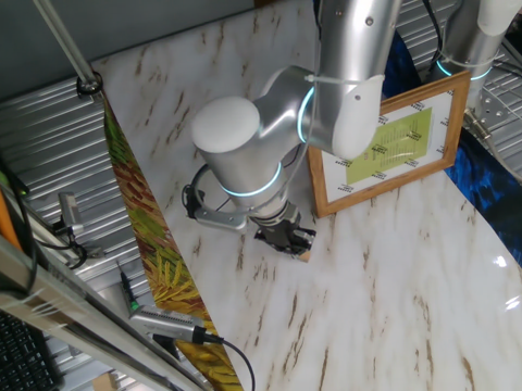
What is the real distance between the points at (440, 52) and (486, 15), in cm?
16.7
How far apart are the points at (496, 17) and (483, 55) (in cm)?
10.7
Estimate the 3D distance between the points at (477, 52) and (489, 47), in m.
0.025
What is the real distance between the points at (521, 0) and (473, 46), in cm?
11.9
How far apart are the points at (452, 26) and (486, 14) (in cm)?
9.9
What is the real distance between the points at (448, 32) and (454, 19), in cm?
3.1
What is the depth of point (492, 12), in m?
0.900
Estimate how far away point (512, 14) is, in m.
0.941
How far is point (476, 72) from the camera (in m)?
1.059
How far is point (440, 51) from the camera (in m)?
1.066
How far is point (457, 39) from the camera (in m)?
1.000
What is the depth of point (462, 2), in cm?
94.3
